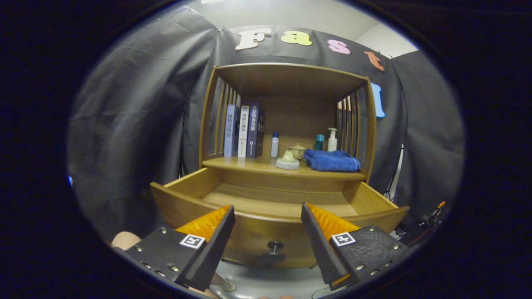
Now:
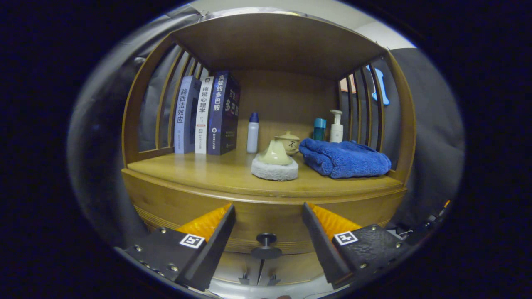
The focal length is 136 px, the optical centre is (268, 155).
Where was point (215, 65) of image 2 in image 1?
[245, 92]
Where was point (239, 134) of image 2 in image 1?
[264, 144]
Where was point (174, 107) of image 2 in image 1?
[223, 125]
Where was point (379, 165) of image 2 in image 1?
[348, 165]
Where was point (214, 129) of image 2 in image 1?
[251, 142]
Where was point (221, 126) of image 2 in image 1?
[255, 141]
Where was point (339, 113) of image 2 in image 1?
[334, 130]
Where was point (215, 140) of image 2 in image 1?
[252, 149]
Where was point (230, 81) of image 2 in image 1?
[259, 109]
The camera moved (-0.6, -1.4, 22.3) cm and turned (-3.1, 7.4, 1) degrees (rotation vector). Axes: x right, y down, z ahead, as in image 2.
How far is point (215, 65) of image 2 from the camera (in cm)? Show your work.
In image 1: (245, 92)
Lens distortion: too large to triangulate
Depth by eye ≈ 38.5 cm
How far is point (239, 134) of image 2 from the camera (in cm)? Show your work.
In image 1: (264, 144)
Lens distortion: small
Without the rotation = (264, 144) rotated by (3.1, -7.4, -1) degrees = (246, 137)
Disparity in x = 246 - 239 = 7 px, too small to triangulate
Depth by eye ≈ 49.3 cm
